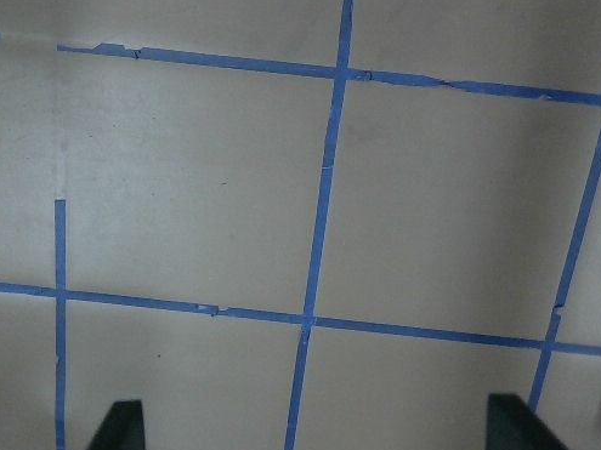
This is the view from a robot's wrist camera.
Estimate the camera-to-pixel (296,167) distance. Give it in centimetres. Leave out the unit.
51.5
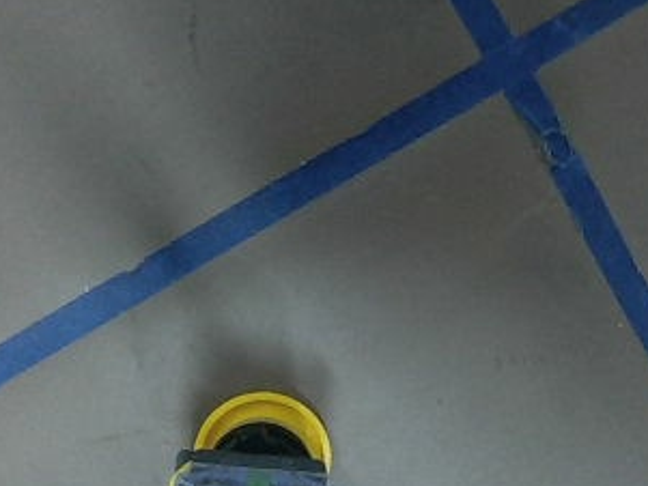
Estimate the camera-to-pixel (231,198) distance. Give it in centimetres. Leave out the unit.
27.7
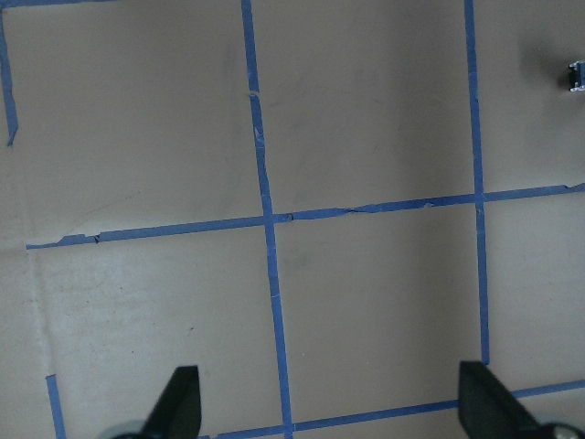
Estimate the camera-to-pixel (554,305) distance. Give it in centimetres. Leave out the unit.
50.2
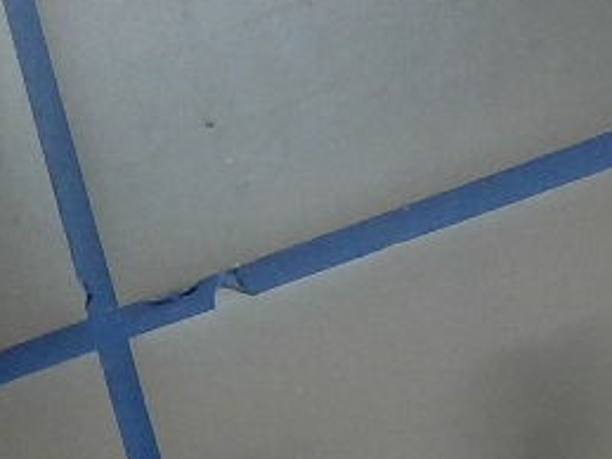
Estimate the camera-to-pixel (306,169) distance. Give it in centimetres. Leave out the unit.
33.3
